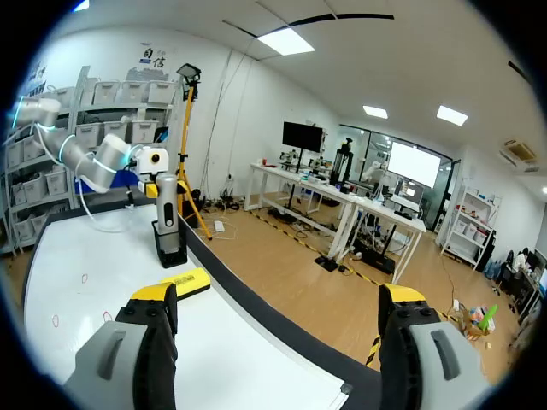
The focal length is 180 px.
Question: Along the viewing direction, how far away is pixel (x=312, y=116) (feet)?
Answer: 13.7

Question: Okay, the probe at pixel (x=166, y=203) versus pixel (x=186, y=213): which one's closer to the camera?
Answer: probe at pixel (x=166, y=203)

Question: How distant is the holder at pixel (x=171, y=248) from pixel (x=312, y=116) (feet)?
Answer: 15.4

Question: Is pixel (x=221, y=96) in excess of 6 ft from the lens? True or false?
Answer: true

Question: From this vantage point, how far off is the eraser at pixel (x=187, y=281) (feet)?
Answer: 1.0

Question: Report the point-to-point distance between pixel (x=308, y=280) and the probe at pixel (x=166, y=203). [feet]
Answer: 4.9

